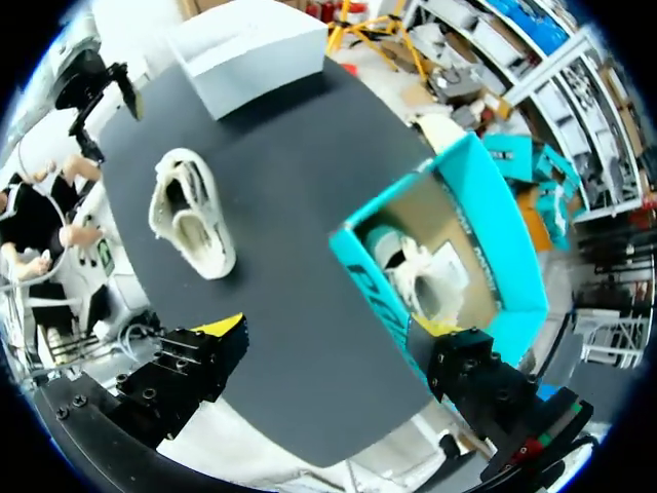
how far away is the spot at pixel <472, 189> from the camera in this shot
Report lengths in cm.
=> 33.8
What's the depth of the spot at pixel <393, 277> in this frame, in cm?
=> 31.4
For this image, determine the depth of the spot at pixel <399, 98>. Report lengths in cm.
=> 135.0
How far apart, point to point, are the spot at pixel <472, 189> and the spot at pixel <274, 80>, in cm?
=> 47.2
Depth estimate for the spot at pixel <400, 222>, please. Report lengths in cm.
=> 39.5
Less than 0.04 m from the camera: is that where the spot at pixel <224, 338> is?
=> Nope
